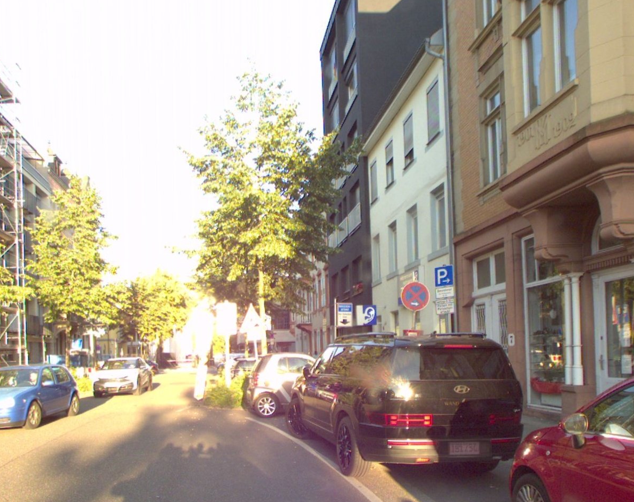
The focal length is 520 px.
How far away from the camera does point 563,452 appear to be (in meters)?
3.71

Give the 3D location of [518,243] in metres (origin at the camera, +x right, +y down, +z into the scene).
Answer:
(4.36, -0.07, 12.41)

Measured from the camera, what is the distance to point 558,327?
12.4 metres

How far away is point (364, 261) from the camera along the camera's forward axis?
2416 cm

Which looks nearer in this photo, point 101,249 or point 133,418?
point 133,418

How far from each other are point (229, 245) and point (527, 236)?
32.5 feet

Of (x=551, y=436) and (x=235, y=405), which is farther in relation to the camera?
(x=235, y=405)

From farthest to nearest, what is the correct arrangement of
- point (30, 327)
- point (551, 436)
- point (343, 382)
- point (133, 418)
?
point (30, 327) → point (133, 418) → point (343, 382) → point (551, 436)

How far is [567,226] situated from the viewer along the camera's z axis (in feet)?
32.5

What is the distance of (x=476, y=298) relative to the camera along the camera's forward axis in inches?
575

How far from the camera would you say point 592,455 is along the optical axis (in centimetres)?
342

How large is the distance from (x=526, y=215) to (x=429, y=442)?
6153 millimetres

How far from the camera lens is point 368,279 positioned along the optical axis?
2358 centimetres

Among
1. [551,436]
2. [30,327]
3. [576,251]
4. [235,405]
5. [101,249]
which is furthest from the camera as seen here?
[30,327]

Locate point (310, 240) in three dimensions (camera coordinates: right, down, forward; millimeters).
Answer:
(-339, -275, 17468)

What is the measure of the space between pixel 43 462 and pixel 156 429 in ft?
11.1

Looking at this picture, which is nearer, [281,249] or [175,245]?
[281,249]

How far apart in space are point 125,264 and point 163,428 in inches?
677

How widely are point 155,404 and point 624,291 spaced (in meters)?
12.7

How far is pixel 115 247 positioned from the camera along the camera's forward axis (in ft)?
86.6

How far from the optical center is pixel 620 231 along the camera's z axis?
325 inches

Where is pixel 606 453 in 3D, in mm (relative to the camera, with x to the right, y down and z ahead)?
(1787, 1263, 3313)

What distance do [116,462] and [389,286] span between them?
51.5ft
